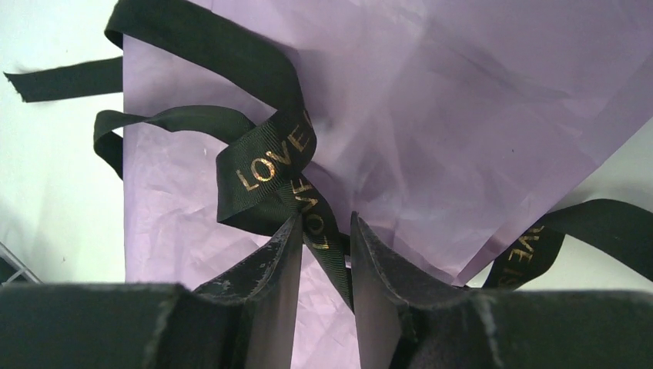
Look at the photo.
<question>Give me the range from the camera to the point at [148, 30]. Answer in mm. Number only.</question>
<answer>147</answer>
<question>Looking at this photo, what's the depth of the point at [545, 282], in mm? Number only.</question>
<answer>170</answer>
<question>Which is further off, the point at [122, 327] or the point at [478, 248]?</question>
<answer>point at [478, 248]</answer>
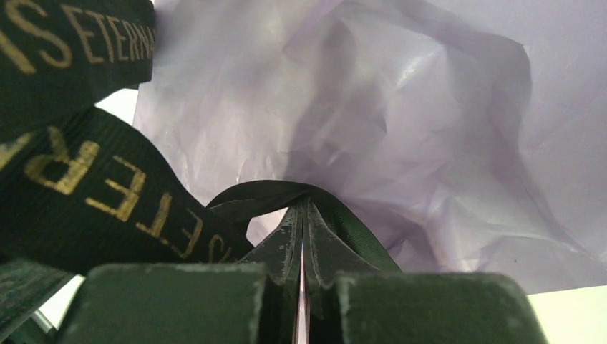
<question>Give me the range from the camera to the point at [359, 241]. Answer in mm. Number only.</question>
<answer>140</answer>
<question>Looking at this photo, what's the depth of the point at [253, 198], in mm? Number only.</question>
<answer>143</answer>
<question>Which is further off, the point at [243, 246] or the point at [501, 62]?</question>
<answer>point at [501, 62]</answer>
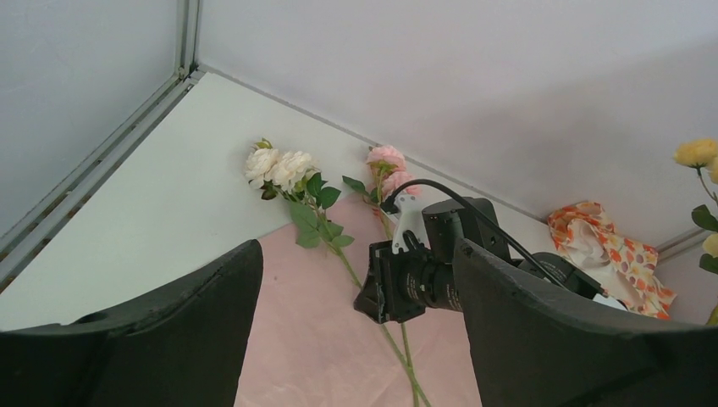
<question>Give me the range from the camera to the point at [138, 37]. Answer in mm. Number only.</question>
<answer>539</answer>
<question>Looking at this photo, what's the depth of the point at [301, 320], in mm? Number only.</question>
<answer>484</answer>
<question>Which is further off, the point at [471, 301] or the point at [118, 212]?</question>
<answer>point at [118, 212]</answer>
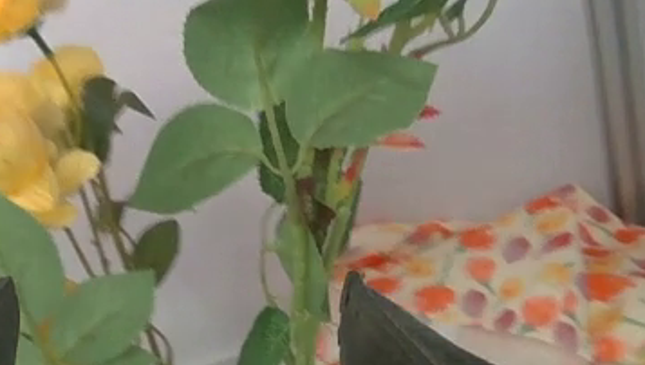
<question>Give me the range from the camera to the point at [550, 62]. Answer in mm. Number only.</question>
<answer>715</answer>
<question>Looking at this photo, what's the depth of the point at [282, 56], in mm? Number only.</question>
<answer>195</answer>
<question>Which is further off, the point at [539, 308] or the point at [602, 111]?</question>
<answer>point at [602, 111]</answer>
